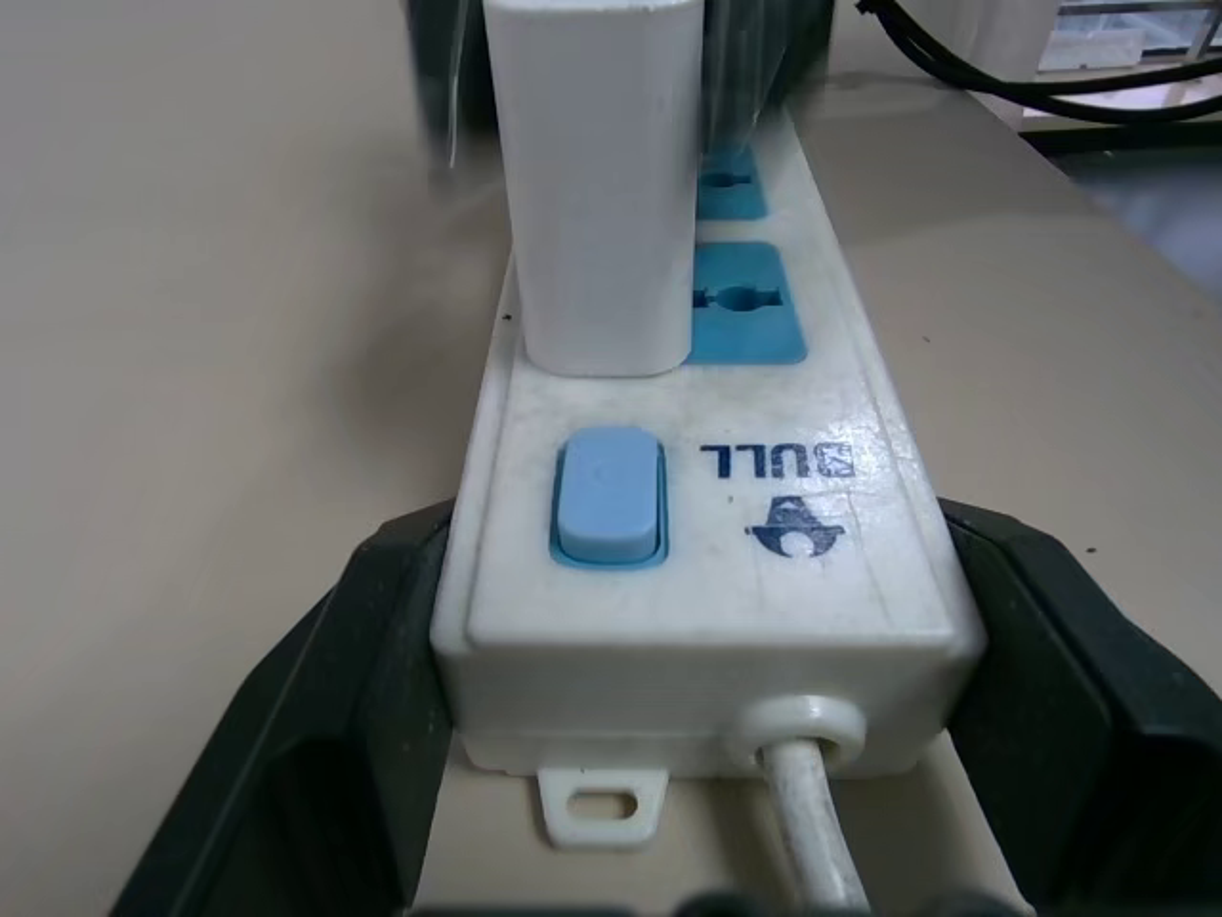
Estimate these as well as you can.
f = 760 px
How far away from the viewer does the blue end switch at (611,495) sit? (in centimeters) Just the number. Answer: 8
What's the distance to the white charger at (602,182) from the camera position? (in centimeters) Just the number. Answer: 8
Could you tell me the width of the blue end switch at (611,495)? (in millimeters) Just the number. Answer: 13
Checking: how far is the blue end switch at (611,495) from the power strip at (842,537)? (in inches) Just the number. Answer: 1
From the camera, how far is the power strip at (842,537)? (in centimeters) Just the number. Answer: 8
